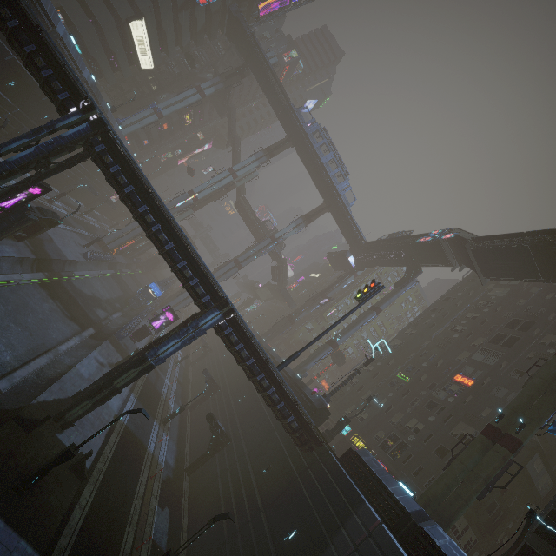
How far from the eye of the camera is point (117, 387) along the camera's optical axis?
16844 mm

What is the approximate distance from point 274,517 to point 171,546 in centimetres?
714

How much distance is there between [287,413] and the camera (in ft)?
66.0

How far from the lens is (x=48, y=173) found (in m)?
17.6

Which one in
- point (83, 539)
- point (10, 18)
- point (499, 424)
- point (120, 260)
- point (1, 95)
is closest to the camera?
point (83, 539)

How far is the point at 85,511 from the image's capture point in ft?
46.9

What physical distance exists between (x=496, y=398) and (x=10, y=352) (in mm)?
41799

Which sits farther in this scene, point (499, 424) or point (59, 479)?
point (499, 424)

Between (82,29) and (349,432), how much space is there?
2530 inches

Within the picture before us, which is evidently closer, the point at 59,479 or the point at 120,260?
the point at 59,479

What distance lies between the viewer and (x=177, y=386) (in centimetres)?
3984

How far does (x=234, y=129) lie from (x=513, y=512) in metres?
77.9

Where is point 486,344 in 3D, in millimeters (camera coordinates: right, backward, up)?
(24909, -33281, -7956)

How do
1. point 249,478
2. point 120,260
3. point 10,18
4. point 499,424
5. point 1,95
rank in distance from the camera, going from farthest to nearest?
point 120,260
point 1,95
point 249,478
point 499,424
point 10,18

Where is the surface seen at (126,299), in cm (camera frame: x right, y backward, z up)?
(-2612, -4791, -367)

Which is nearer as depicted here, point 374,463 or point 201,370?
point 374,463

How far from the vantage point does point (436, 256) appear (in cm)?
4141

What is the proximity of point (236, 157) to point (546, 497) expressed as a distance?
73048 mm

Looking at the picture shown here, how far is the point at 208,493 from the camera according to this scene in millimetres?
23156

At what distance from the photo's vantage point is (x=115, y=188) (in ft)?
55.9

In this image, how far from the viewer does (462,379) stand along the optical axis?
30828 millimetres

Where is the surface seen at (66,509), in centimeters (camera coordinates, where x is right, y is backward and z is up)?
(-1022, -1343, -1118)

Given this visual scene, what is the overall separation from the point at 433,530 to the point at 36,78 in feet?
105
